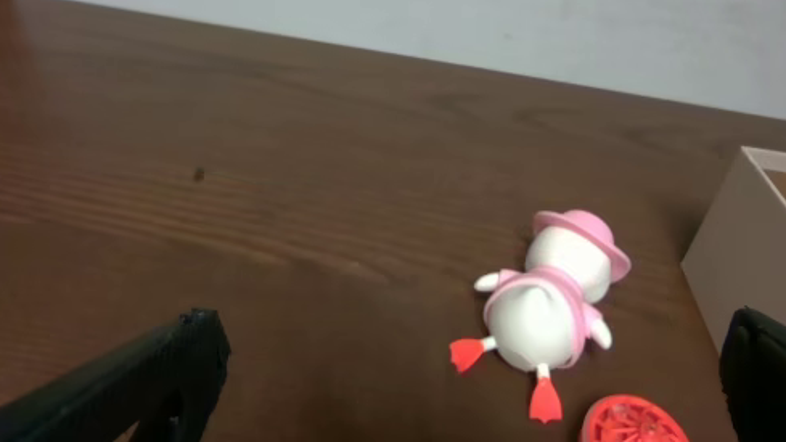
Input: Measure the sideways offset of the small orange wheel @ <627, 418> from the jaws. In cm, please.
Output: Right: 7.7 cm.
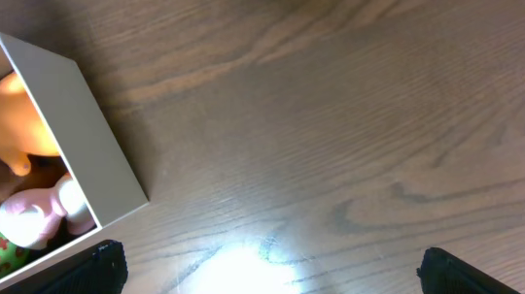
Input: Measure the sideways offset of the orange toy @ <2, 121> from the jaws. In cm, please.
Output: Left: 25.3 cm.
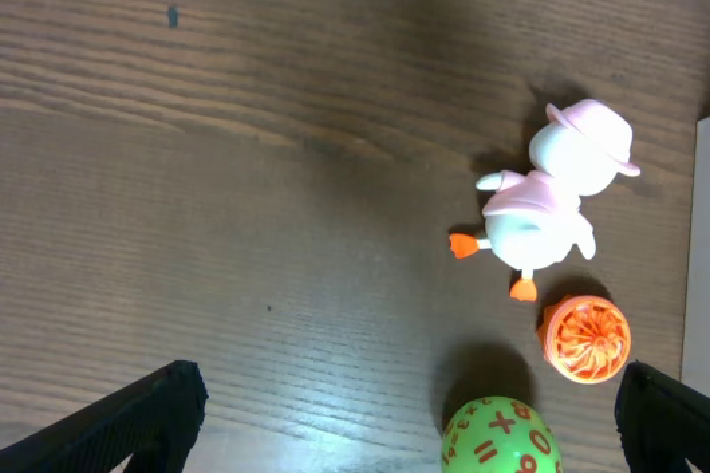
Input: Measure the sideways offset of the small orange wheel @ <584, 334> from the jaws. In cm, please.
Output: Right: 10.9 cm.
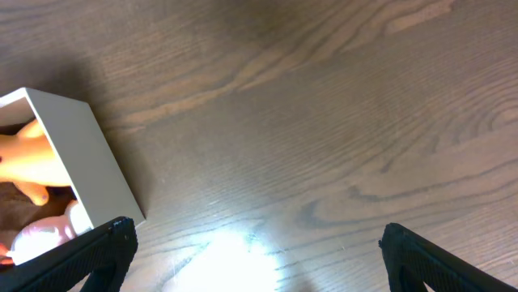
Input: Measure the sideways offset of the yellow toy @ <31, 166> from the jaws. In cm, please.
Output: Left: 26.1 cm.
